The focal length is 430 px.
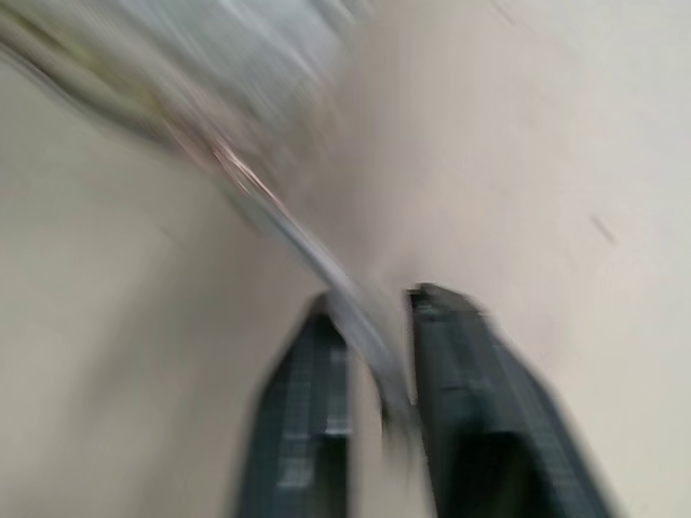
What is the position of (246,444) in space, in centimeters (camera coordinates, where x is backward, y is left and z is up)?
(-6.1, 1.3, -2.7)

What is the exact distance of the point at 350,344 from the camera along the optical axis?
75mm

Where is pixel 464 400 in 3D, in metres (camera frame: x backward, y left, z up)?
(-0.063, -0.019, -0.021)

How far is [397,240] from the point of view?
11.1 centimetres

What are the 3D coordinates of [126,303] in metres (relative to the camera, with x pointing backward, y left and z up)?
(-0.094, 0.047, -0.010)

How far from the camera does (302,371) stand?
0.225ft

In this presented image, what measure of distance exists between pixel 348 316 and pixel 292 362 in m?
0.02

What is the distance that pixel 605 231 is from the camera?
12.9 centimetres

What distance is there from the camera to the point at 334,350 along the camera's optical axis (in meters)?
0.07

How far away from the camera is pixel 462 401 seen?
0.06m

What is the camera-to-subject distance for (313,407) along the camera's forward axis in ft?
0.21

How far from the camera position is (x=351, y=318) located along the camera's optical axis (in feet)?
0.27

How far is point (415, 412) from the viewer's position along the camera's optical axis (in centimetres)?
8.1
